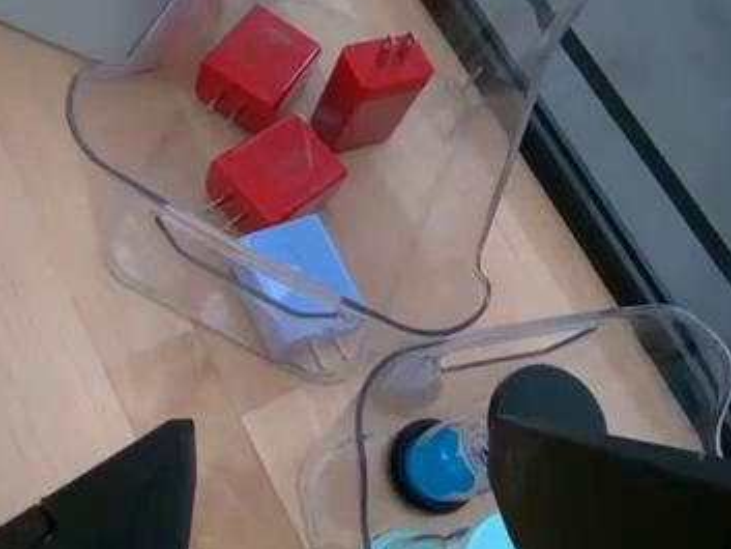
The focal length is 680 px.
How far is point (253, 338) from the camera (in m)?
0.33
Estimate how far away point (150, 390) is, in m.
0.31
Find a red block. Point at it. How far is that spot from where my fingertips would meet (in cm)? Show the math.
Where the fingertips would meet: pixel (351, 451), depth ≈ 10.9 cm
Red block: pixel (259, 59), depth ≈ 35.5 cm
Forward = object depth - fingertip depth = 35.5 - 10.9 = 24.6 cm
Right of the fingertips ≈ -2.4 cm
Down from the fingertips ≈ -16.4 cm
Total distance = √(forward² + right² + down²) = √(24.6² + (-2.4)² + (-16.4)²) = 29.7 cm
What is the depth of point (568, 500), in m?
0.09
